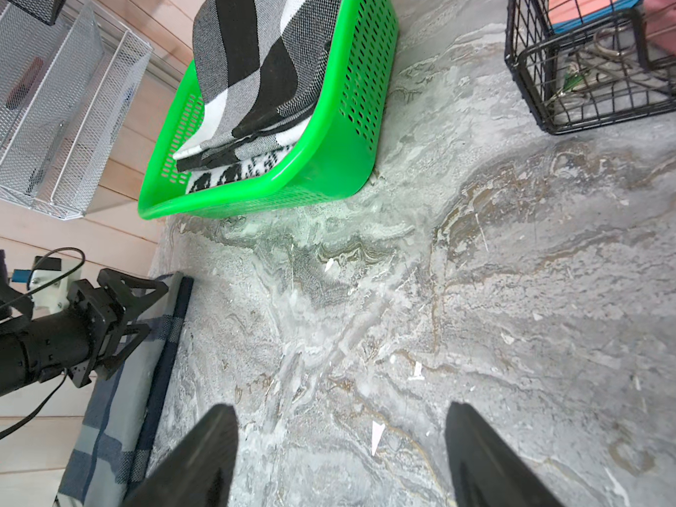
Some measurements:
Q1. My fingers need to get to the green basket @ (x=325, y=169). Left or right, up or down, forward or back, by how much each?
A1. To land the fingertips on the green basket @ (x=325, y=169), translate the gripper 20 millimeters to the left, 11 millimeters up and 193 millimeters forward.

